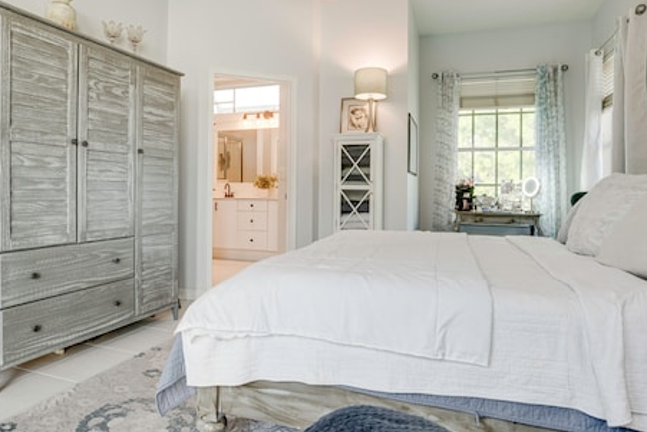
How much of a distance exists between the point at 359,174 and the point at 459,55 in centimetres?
235

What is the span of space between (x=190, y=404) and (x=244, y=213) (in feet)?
14.7

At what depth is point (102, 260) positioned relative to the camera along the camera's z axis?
8.59 ft

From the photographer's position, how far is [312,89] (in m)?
4.26

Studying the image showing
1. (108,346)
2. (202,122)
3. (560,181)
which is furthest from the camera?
(560,181)

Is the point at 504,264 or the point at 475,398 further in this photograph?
the point at 504,264

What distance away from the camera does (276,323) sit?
58.8 inches

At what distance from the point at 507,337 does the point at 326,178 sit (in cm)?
314

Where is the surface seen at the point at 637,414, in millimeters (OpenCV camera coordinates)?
(805, 509, 1284)

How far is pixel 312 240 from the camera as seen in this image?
171 inches

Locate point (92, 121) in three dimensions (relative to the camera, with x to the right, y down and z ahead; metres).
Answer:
(-1.34, -0.55, 2.50)

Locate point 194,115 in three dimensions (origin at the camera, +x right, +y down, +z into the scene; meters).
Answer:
(-1.15, -0.89, 3.90)

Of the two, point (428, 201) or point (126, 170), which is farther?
point (428, 201)

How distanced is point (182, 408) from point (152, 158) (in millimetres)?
1748

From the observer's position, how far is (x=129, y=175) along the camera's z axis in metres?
2.83

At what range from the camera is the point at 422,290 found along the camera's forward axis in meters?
1.43

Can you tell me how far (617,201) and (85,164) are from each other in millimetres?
2726

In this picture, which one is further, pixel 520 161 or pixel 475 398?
pixel 520 161

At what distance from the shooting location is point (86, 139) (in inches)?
97.2

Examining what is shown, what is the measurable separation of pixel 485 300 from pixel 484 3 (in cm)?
409

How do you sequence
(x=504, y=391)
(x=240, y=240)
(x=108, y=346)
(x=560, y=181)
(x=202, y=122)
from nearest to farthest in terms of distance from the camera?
(x=504, y=391), (x=108, y=346), (x=202, y=122), (x=560, y=181), (x=240, y=240)

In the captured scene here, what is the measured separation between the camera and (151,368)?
236 cm

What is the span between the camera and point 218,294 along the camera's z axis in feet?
5.03
